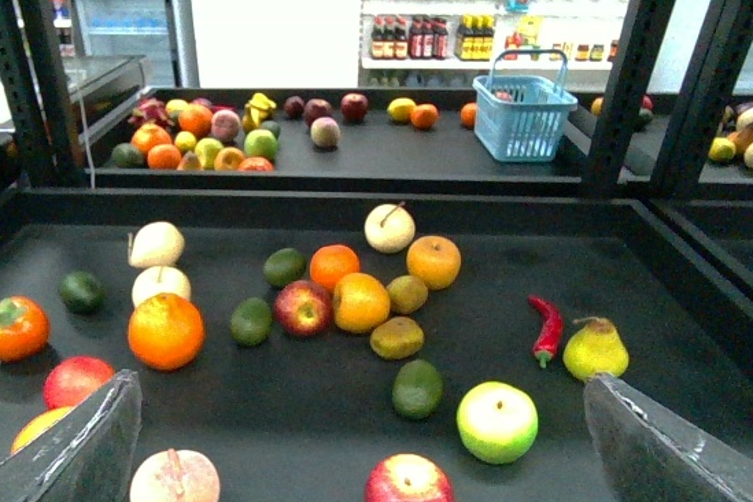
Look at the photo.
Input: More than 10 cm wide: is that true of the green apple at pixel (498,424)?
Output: no
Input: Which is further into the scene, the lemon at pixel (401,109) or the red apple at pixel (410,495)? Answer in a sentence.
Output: Of the lemon at pixel (401,109) and the red apple at pixel (410,495), the one sitting further away is the lemon.
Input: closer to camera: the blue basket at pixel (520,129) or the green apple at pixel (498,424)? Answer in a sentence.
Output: Comparing the blue basket at pixel (520,129) and the green apple at pixel (498,424), the smaller distance from the camera belongs to the green apple.
